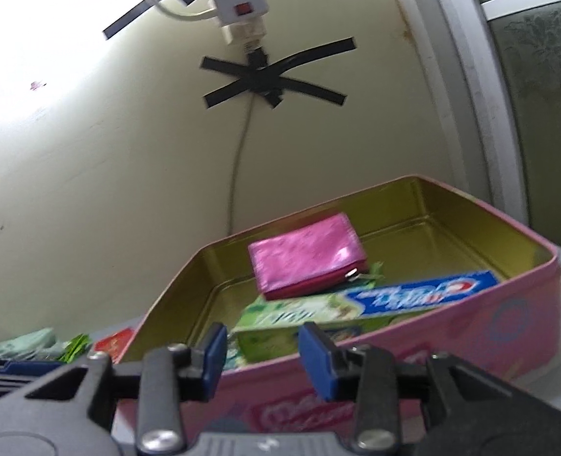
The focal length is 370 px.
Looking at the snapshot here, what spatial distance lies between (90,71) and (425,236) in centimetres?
49.5

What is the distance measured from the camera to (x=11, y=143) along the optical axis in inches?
16.79

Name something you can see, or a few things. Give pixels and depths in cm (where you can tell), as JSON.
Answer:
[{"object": "cable", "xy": [239, 154]}, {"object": "power strip", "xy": [237, 2], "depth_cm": 38.6}]

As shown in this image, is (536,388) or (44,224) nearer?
(536,388)

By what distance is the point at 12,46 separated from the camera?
394 mm

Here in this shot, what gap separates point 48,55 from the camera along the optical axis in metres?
0.41

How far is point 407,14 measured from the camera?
0.47 meters

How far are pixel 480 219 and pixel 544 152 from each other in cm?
17.9

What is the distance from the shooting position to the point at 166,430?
57 mm

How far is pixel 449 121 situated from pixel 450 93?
4.6 centimetres

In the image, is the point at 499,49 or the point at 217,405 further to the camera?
the point at 499,49

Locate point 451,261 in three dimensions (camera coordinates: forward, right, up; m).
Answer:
(0.341, 0.173, -0.032)

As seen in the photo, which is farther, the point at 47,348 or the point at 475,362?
the point at 47,348

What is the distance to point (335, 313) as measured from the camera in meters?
0.25

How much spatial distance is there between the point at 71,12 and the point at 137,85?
0.552ft

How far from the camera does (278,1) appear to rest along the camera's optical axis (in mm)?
451

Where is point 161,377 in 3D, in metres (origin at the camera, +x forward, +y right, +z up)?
(0.078, -0.028, -0.035)

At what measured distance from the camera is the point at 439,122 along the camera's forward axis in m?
0.53
